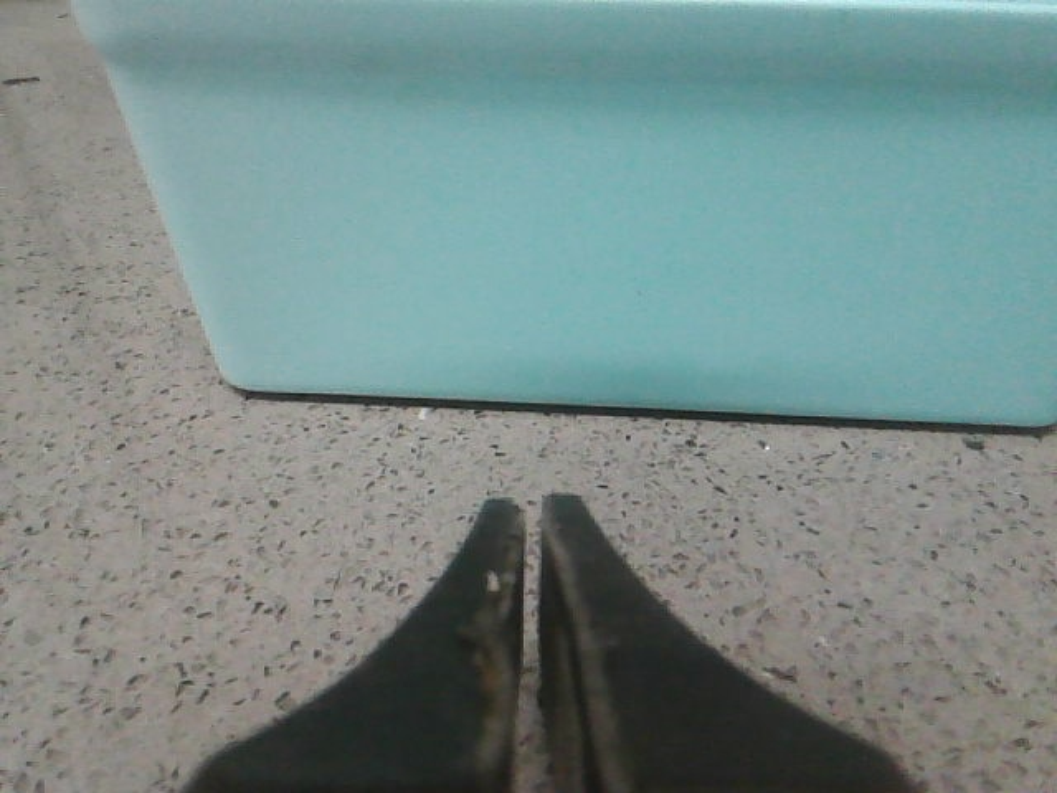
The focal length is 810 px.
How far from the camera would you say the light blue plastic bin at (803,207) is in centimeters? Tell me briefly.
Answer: 17.3cm or so.
